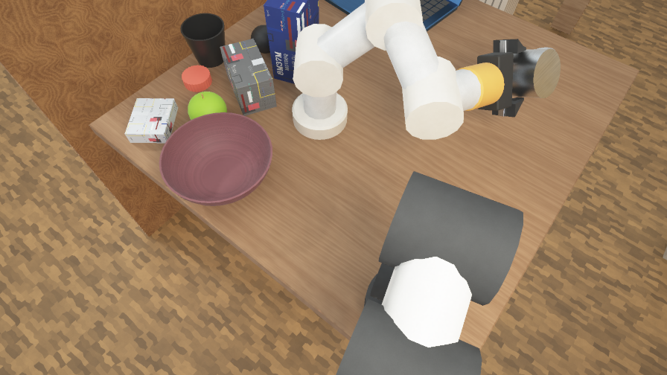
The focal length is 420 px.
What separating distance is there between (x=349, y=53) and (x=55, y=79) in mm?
802

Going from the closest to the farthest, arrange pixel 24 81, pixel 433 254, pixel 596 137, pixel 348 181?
pixel 433 254
pixel 348 181
pixel 596 137
pixel 24 81

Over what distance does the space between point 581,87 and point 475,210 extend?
68.9 centimetres

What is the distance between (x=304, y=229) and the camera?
0.676 metres

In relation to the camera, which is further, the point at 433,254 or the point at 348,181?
the point at 348,181

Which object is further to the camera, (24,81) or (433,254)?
(24,81)

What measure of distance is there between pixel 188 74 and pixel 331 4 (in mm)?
385

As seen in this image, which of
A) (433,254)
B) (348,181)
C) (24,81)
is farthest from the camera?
(24,81)

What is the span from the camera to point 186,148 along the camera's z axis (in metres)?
0.721

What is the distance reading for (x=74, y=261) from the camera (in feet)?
5.223

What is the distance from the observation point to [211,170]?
728 millimetres

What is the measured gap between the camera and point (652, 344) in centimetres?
146.2

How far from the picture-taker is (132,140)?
756 mm

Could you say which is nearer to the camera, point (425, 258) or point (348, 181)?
point (425, 258)

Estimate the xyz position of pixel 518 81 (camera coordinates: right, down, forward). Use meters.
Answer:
(0.297, -0.170, 0.669)

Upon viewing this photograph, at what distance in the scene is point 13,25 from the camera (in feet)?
2.886

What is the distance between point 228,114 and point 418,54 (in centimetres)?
34.2

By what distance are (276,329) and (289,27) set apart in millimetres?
1084

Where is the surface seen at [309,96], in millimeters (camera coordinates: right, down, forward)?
(-41, -155, 710)

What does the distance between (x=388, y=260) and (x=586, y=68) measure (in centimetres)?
78.7

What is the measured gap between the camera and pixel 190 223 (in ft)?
5.524

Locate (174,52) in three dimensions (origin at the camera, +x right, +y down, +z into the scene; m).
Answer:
(-0.479, -0.407, 1.257)

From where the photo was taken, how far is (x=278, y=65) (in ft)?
2.682
